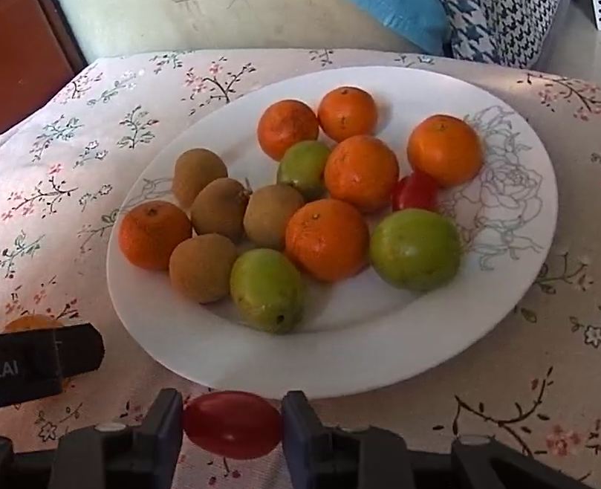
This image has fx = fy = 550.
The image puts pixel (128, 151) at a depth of 13.4 in.
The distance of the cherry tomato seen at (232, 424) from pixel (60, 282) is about 6.9 in.
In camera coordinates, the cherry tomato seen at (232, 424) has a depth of 5.1 in.
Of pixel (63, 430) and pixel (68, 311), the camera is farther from pixel (68, 311).
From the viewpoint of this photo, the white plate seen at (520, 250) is 7.7 in away.
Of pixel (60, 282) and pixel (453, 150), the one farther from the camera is pixel (60, 282).
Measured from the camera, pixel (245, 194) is 9.3 in away.
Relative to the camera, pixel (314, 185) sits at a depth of 9.6 in.
